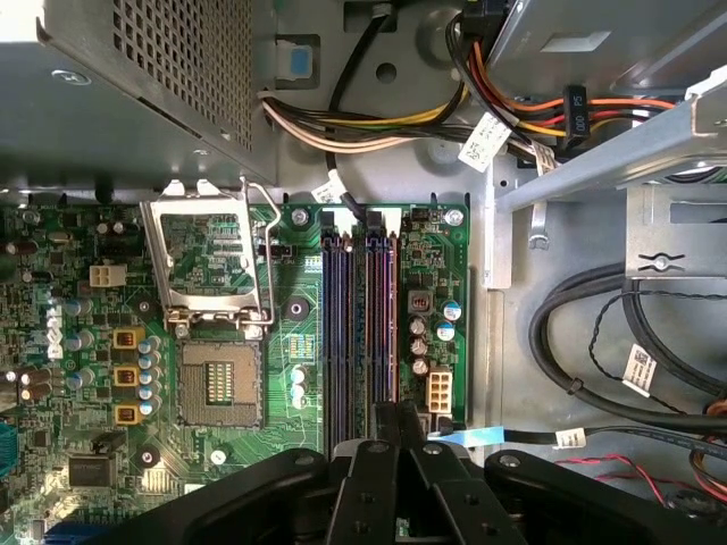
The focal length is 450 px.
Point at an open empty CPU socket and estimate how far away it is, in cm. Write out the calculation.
Location: (217, 380)
Edges: (220, 344), (220, 425)
Size in pixels = 425 - 344 = 81 px
Real size ~ 4.0 cm
Depth = focal length * real size / size in pixels = 450 * 4.0 / 81 = 22.2 cm
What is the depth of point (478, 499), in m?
0.088
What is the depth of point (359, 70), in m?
0.219
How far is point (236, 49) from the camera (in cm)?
16.4
